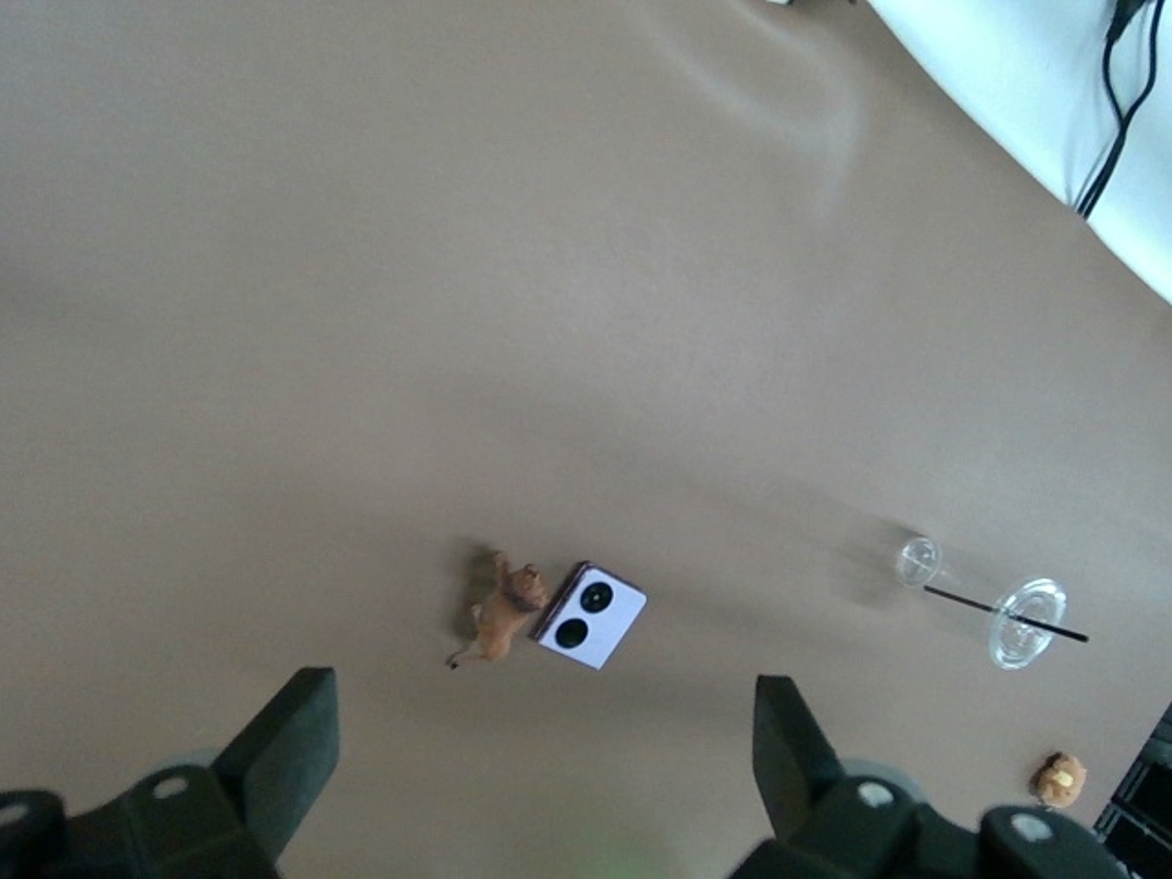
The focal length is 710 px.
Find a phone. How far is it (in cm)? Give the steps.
Pixel: (590, 616)
Edge pixels: (565, 656), (615, 575)
Size in the image = √((615 - 565)² + (656 - 575)²) = 95 px
True size ≈ 8.8 cm
Distance = focal length × true size / size in the image = 710 × 8.8 / 95 = 65.8 cm
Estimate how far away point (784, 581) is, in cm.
73.0
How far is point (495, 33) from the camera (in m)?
0.48
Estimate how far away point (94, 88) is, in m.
0.41
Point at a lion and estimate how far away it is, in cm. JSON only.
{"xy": [497, 616], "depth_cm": 57.6}
